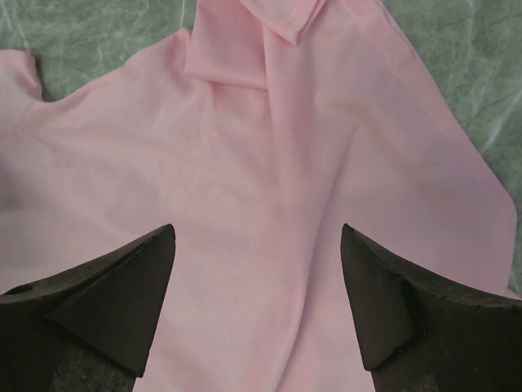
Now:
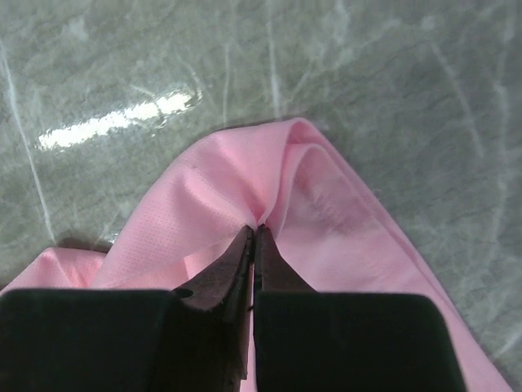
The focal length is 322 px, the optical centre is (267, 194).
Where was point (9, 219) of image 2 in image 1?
[160, 16]
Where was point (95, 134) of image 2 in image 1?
out of view
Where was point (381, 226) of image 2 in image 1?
[391, 29]
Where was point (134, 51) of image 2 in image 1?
out of view
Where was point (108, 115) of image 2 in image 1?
out of view
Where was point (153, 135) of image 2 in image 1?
out of view
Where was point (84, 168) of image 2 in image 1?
out of view
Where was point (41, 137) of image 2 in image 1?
out of view
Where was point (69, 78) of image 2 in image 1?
out of view
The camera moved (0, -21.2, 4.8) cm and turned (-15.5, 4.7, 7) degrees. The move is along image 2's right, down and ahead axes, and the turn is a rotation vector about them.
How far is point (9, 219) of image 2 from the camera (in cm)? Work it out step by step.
Same point in image 1: (160, 16)
Lens distortion: small
With the camera's turn undone = (160, 16) rotated by (15.5, -4.7, -7) degrees = (69, -111)
Parallax in y = -111 - 219 = -330 px
Pixels from centre = -111 - 194 = -305 px
Depth = (focal length · move down - pixels from centre · move ahead) / parallax = (322 · (-21.2) - (-305) · 4.8) / (-330) = (-6826.4 - (-1464)) / (-330) = -5362.4 / (-330) = 16.2 cm
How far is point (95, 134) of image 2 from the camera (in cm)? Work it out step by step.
Same point in image 1: out of view, so can't triangulate
Estimated depth ≈ 14.4 cm
